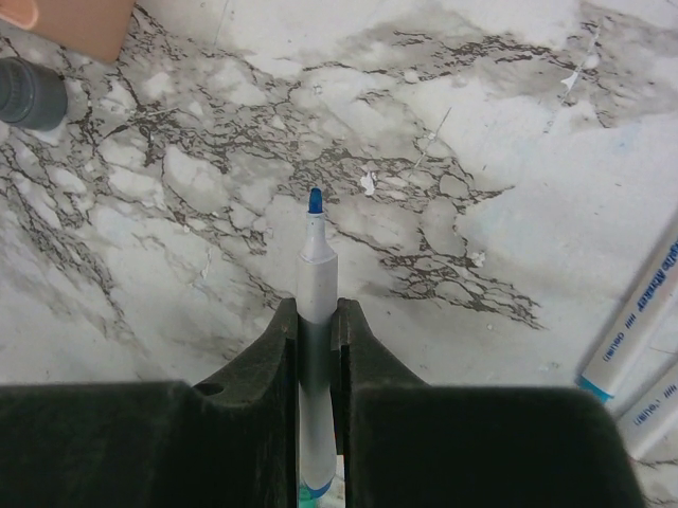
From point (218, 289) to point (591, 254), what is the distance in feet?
0.535

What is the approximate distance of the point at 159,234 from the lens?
20.7 cm

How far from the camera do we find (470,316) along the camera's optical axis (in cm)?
17.5

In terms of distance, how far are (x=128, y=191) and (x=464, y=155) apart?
0.162 meters

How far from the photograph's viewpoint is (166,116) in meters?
0.198

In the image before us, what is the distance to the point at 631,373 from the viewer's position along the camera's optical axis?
0.163 metres

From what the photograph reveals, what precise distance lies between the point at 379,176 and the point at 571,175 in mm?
75

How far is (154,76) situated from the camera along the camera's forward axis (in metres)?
0.197

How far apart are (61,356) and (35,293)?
0.124 ft

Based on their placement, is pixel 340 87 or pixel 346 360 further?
pixel 340 87

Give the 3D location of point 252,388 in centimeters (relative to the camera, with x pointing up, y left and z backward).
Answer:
(-2.3, 1.5, -7.2)

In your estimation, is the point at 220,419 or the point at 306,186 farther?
the point at 306,186

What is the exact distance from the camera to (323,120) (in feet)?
0.592

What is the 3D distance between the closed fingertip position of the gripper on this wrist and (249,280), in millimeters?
61

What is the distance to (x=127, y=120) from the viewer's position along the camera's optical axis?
203 millimetres

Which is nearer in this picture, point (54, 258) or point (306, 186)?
point (306, 186)

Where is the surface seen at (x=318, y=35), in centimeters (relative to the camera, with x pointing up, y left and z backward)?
(9.4, 1.0, -17.7)

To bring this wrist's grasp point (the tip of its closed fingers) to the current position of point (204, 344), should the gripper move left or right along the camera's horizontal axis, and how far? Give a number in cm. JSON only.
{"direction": "left", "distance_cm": 6.1}

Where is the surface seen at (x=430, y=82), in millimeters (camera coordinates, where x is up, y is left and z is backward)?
(70, -36, -168)

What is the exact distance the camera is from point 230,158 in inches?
7.59

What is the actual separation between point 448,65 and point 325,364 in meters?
0.126

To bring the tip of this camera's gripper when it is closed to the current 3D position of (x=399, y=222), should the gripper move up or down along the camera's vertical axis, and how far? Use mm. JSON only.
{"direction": "up", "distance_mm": 32}

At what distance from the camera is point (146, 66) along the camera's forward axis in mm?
198

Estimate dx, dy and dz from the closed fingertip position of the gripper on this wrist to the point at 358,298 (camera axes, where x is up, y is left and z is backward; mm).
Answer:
(-1, -15, -37)

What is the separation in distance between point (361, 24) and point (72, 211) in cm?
17.3

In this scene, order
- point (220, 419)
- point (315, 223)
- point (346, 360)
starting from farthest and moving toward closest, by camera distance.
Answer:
1. point (315, 223)
2. point (346, 360)
3. point (220, 419)

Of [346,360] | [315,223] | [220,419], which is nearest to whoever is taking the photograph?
[220,419]
